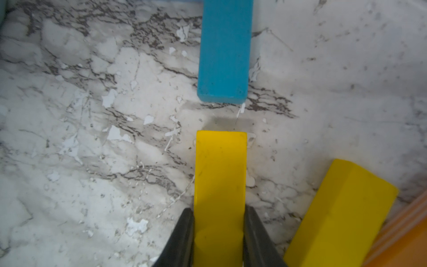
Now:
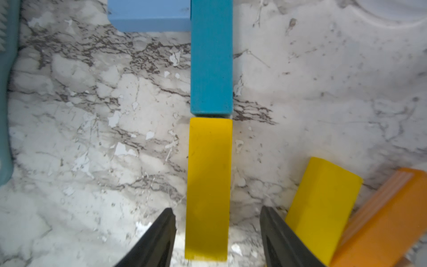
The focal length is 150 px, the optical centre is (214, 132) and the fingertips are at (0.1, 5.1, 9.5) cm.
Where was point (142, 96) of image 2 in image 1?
[142, 75]
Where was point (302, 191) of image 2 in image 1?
[322, 197]
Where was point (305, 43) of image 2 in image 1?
[337, 25]
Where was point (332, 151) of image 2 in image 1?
[359, 153]
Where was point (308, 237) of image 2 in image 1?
[327, 251]
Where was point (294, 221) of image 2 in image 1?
[310, 232]
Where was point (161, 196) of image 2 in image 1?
[157, 190]
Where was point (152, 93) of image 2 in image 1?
[153, 72]
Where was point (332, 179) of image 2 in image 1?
[362, 185]
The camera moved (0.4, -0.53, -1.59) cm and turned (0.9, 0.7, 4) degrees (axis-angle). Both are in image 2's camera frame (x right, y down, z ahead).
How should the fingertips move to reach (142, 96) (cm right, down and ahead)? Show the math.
Same point in image 1: (142, 75)
Lens distortion: small
Without the rotation = (142, 75) rotated by (-0.9, -0.7, -4) degrees = (136, 83)
Parallax in y = 83 - 96 = -13 px
Pixels from centre = 83 - 132 = -49 px
Depth = (focal length * move down - pixels from centre * move ahead) / parallax = (150 * (-0.53) - (-49) * (-1.59)) / (-13) = (-79.5 - 77.91) / (-13) = -157.41 / (-13) = 12.1 cm
Right of the camera ≈ -5.8 cm
Down from the camera ≈ -2.7 cm
From the fingertips = (right, down, depth) - fingertips = (-5.8, -2.7, 12.1) - (0.1, 5.1, 9.5) = (-5.9, -7.8, 2.6) cm
Between the fingers? no
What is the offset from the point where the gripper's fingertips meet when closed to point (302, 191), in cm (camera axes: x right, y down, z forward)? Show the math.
Same point in image 1: (322, 197)
Lens distortion: small
Without the rotation = (322, 197) rotated by (-0.9, -0.7, -4) degrees = (324, 192)
Parallax in x = 324 - 302 = 22 px
Pixels from centre = 324 - 214 = 110 px
Depth = (focal length * move right - pixels from centre * move ahead) / parallax = (150 * 0.4 - 110 * (-1.59)) / 22 = (60 - (-174.9)) / 22 = 234.9 / 22 = 10.7 cm
Right of the camera ≈ 6.3 cm
Down from the camera ≈ 3.9 cm
From the fingertips = (right, down, depth) - fingertips = (6.3, 3.9, 10.7) - (0.1, 5.1, 9.5) = (6.2, -1.2, 1.2) cm
Between the fingers? no
